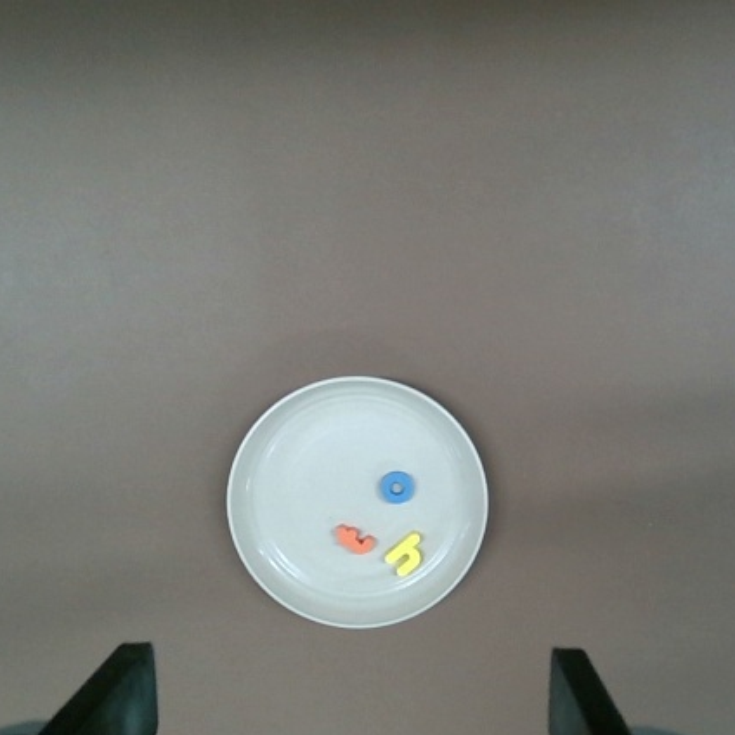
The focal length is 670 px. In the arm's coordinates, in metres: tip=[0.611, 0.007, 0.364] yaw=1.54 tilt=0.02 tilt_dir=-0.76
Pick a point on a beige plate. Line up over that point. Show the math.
Beige plate: at (293, 520)
Where the gripper would land: (389, 436)
Gap right in the image ≈ -0.077 m
Gap up in the image ≈ -0.067 m
Image right, in the arm's axes = (cos(yaw), sin(yaw)) = (cos(1.54), sin(1.54)) = (0.031, 1.000)
Image up, in the arm's axes = (-sin(yaw), cos(yaw)) = (-1.000, 0.031)
Move = gap right · image right + gap up · image up = -0.077 · (0.031, 1.000) + (-0.067) · (-1.000, 0.031) = (0.065, -0.079) m
New position = tip + move = (0.611, 0.007) + (0.065, -0.079) = (0.676, -0.072) m
Distance to move = √(0.065² + (-0.079)²) = 0.102 m
Already lined up (within 0.02 m)? 0.102 ≥ 0.02, so no
